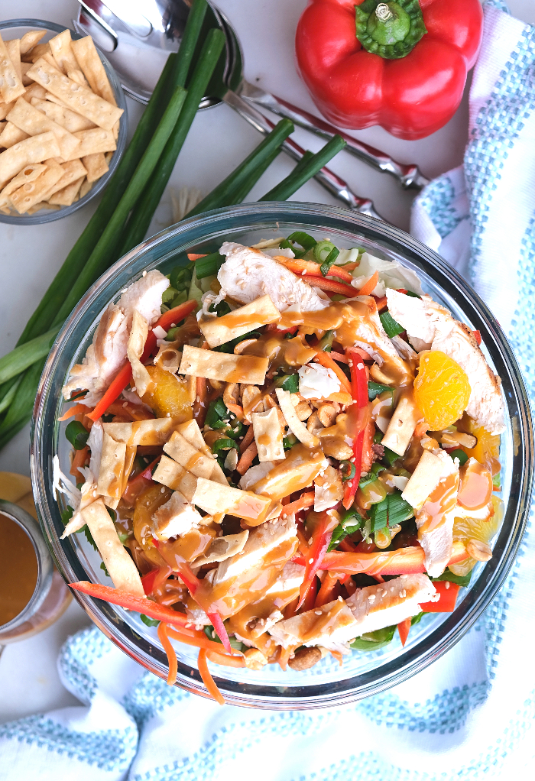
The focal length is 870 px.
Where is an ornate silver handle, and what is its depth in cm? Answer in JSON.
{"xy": [328, 131], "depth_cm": 50.4}
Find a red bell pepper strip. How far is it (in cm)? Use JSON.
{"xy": [383, 560], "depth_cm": 40.1}
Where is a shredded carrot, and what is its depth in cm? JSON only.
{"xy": [169, 652], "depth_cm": 41.8}
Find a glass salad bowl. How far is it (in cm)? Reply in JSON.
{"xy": [355, 663], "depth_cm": 46.5}
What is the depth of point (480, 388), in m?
0.416
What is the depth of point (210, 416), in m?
0.390
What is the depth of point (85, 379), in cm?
40.3
